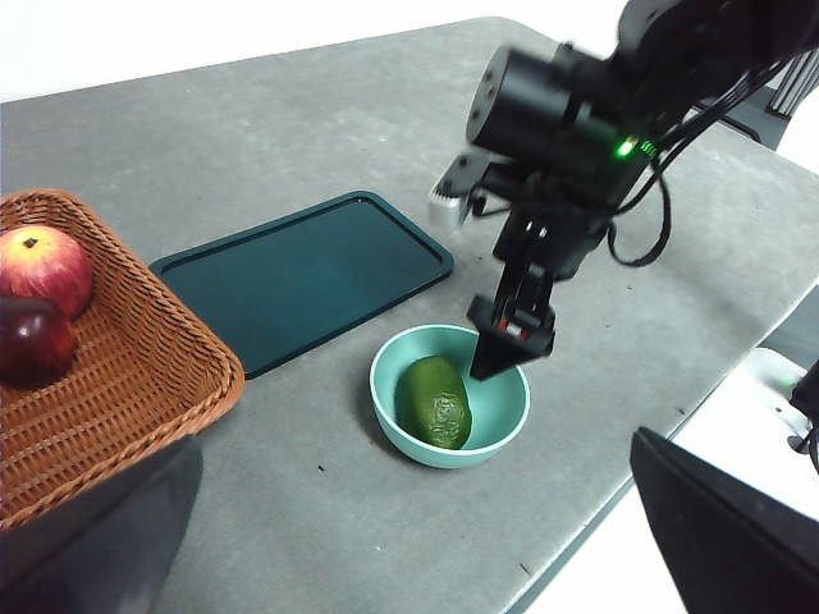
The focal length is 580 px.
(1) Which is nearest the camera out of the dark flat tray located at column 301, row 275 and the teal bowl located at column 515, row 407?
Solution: It's the teal bowl.
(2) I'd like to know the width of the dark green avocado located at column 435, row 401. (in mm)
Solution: 48 mm or so.
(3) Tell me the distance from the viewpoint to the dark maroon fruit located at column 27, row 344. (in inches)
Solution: 15.6 in or so.
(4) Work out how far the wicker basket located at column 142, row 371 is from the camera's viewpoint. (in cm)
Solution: Somewhere near 45.0 cm.
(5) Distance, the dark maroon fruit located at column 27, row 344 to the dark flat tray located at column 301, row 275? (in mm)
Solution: Just about 234 mm.
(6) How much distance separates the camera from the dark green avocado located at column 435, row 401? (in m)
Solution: 0.427 m or so.
